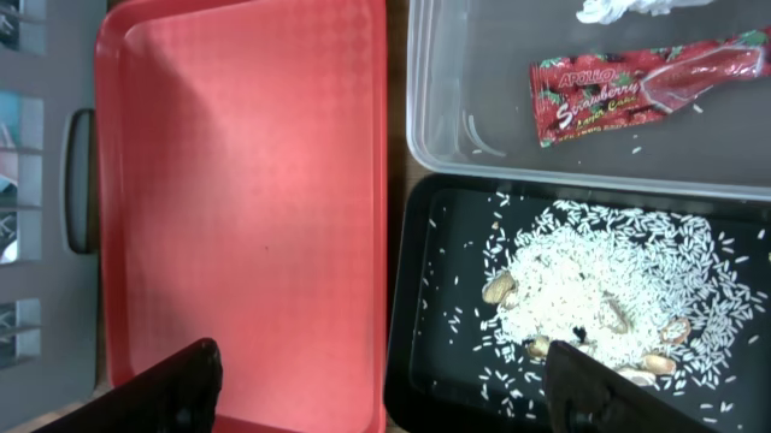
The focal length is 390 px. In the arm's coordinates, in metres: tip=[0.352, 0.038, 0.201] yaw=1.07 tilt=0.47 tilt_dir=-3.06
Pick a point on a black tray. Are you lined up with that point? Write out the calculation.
Black tray: pixel (435, 402)
Spot straight below the gripper: (457, 251)
Offset right in the picture ≈ -0.015 m
Offset up in the picture ≈ -0.119 m
Picture right, in the arm's axes = (cos(yaw), sin(yaw)) = (cos(1.07), sin(1.07)) = (0.480, 0.877)
Picture up, in the arm's axes = (-sin(yaw), cos(yaw)) = (-0.877, 0.480)
Move = offset right * picture right + offset up * picture up = -0.015 * (0.480, 0.877) + (-0.119) * (-0.877, 0.480) = (0.097, -0.070) m
Goal = tip + move = (0.352, 0.038) + (0.097, -0.070) = (0.449, -0.032) m
Length of the move = sqrt(0.097^2 + (-0.070)^2) = 0.120 m
Lined up (within 0.02 m)? 0.120 >= 0.02, so no
